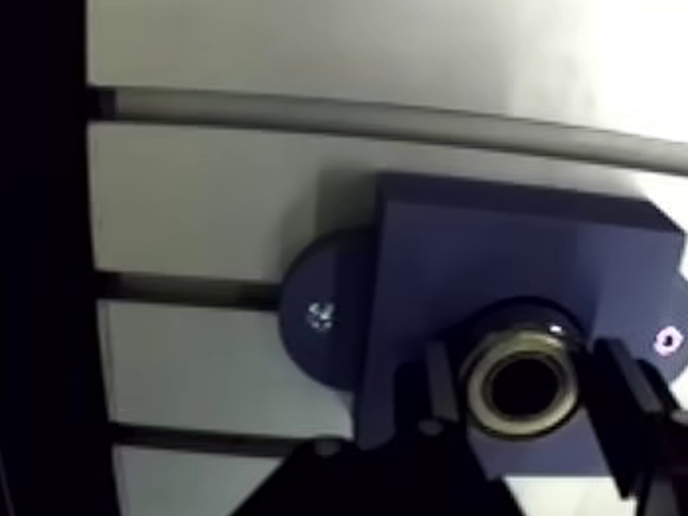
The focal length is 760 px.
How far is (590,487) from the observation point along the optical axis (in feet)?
0.759

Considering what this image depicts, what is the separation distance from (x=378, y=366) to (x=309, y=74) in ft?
0.238

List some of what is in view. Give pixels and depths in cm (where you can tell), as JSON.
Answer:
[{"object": "metal ring bearing", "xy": [520, 376]}, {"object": "dark blue block", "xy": [516, 254], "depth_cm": 17.2}]

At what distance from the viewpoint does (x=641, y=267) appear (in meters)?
0.174

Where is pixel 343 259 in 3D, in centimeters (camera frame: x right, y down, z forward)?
(0.0, 0.1, 18.8)

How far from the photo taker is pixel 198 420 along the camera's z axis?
0.218 metres

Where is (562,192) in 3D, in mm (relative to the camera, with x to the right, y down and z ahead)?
(55, -17, 187)

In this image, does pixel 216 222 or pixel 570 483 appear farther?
pixel 570 483

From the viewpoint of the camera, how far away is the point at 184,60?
17.7 centimetres

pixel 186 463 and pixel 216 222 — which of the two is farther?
pixel 186 463

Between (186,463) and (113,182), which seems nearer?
(113,182)

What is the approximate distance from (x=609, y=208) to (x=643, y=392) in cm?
5.6

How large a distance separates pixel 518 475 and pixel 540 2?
4.90 inches

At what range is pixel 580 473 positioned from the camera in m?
0.197

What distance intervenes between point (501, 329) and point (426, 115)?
0.190ft

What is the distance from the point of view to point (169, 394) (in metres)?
0.214

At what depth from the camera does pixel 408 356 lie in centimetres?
18.1

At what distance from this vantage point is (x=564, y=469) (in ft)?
0.647
